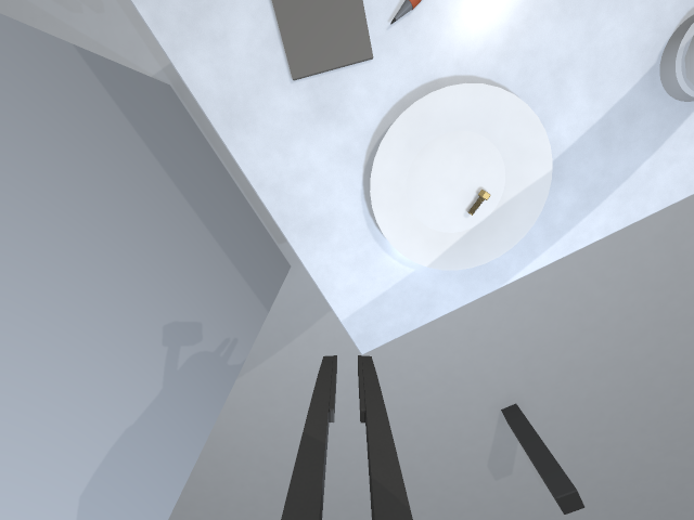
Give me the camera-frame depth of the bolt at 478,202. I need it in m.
Approximately 0.372 meters
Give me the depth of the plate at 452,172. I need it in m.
Approximately 0.369 meters
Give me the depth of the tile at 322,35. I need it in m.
Approximately 0.321 meters
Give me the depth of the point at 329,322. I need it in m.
Approximately 1.370 meters
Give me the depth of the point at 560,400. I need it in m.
Approximately 1.522 meters
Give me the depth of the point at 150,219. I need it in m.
Approximately 0.631 meters
